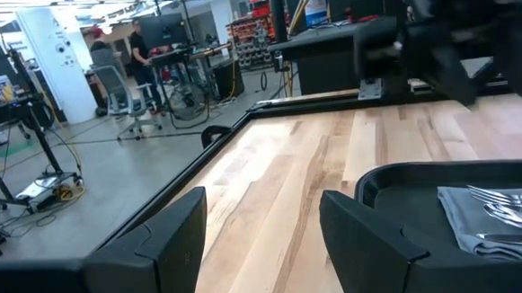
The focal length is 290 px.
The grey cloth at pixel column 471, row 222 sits 11 in from the camera.
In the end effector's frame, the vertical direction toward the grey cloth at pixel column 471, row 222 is down.
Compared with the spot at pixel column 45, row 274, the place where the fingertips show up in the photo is higher.
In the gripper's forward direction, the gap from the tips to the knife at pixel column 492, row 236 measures 5 in.
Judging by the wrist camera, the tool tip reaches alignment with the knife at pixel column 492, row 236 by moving down.
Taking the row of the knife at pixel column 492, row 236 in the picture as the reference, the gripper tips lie above it.
